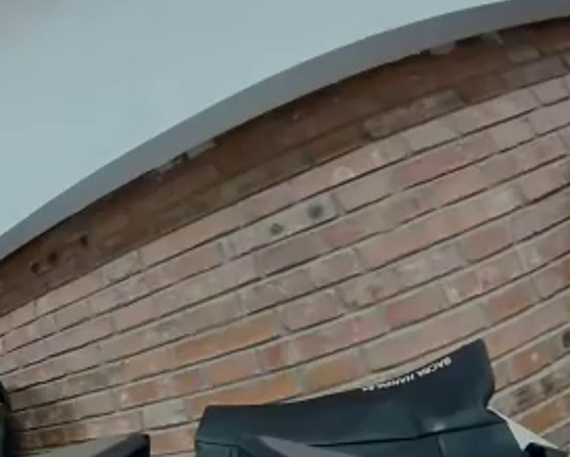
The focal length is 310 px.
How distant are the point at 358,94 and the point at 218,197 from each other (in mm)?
372

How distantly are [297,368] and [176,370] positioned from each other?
0.25 m

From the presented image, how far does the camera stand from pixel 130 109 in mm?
572

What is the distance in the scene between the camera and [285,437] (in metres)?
0.26

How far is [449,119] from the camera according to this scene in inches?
25.91

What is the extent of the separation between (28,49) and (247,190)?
0.72 m

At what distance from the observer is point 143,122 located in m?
0.56

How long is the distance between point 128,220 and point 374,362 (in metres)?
0.60

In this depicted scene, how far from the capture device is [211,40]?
23.31 inches

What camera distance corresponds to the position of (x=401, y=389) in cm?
25.2

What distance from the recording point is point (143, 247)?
2.136ft

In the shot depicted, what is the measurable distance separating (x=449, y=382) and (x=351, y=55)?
571 millimetres

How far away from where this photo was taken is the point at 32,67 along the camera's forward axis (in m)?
0.61

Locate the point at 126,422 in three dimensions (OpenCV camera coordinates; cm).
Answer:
(-33.6, 43.1, 54.9)

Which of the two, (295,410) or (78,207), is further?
(78,207)

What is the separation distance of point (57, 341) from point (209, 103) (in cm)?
66.7

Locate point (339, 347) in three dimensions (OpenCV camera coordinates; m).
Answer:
(0.107, 0.214, 0.565)

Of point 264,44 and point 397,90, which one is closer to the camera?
point 264,44

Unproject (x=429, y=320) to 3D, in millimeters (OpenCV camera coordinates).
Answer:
(269, 158, 564)

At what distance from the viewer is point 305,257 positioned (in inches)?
24.13

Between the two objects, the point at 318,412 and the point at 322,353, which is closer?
the point at 318,412
